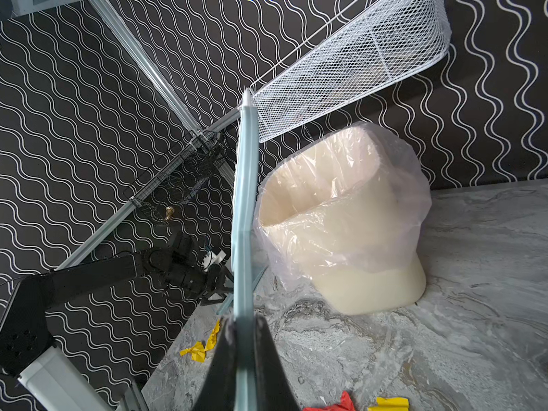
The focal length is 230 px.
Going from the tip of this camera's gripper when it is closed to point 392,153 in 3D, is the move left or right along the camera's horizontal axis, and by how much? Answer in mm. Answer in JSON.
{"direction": "right", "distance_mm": 196}

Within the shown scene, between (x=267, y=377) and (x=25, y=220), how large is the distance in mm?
800

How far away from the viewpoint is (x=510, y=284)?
0.40 metres

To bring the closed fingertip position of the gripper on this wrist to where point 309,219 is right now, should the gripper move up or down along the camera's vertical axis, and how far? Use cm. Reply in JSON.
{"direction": "up", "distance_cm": 3.1}

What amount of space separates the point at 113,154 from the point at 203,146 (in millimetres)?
320

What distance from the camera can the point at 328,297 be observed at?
45.3 cm

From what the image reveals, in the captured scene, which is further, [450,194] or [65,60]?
[65,60]

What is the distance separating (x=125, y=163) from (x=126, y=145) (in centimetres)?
5.8

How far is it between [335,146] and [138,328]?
77.9cm

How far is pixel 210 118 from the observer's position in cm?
83.9

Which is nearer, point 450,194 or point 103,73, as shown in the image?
point 450,194

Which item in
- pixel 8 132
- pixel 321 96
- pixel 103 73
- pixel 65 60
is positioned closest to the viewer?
pixel 321 96

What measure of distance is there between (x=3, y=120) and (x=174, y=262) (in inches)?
22.20

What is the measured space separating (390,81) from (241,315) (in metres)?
0.42

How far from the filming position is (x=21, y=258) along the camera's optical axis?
20.37 inches

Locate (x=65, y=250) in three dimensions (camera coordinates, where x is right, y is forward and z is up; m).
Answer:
(-0.593, 0.583, -0.121)

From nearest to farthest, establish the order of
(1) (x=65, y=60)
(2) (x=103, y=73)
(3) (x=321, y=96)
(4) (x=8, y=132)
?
(3) (x=321, y=96) < (4) (x=8, y=132) < (1) (x=65, y=60) < (2) (x=103, y=73)

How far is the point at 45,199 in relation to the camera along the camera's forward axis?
55.8cm

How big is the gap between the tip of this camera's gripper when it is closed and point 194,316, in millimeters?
770

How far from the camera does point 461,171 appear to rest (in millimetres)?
571

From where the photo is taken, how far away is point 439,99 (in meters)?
0.50

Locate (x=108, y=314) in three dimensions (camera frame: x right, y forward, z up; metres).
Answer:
(-0.508, 0.649, -0.314)

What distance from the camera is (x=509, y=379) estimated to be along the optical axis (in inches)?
13.00

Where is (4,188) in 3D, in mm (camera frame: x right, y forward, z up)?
(-689, 501, 39)

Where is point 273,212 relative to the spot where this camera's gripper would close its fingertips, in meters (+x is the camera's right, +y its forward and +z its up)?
(0.009, 0.359, 0.036)

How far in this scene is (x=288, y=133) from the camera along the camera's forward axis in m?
0.73

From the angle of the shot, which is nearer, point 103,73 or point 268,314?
point 268,314
